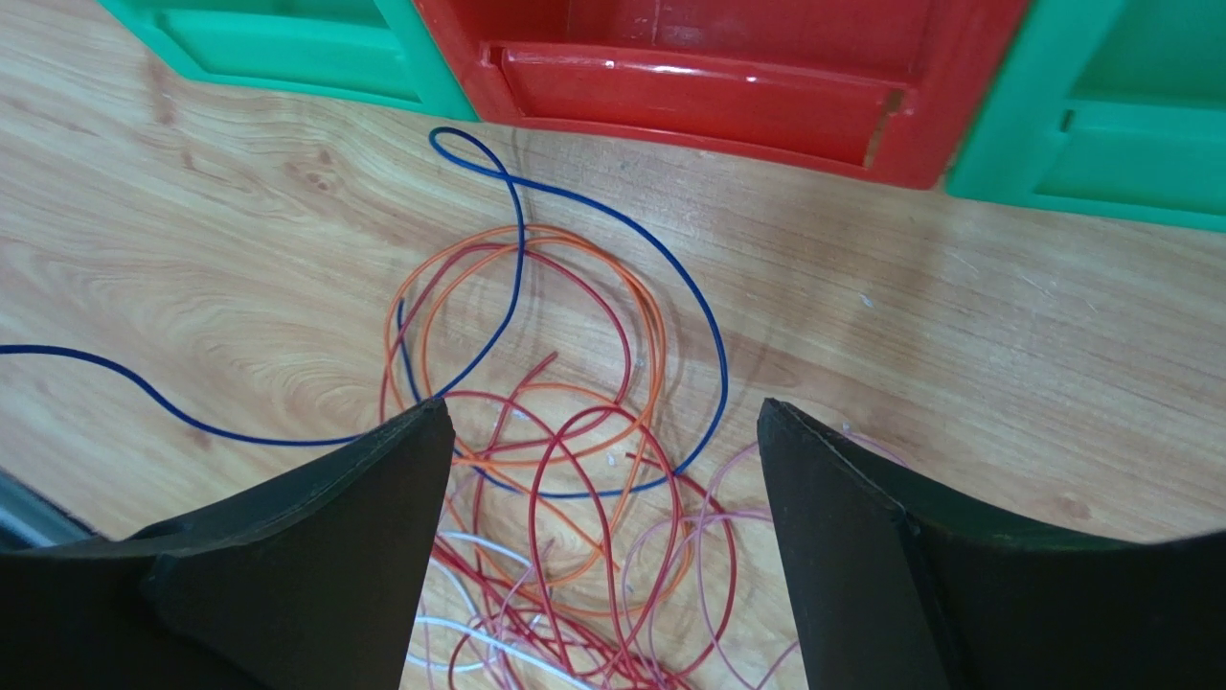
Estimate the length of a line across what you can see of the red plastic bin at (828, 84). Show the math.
Real size ≈ 11.9 cm
Edges: (466, 93), (982, 93)
Size in the image = 982 − 466 = 516 px
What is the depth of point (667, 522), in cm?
22.6
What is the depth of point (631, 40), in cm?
18.2
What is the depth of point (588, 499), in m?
0.24
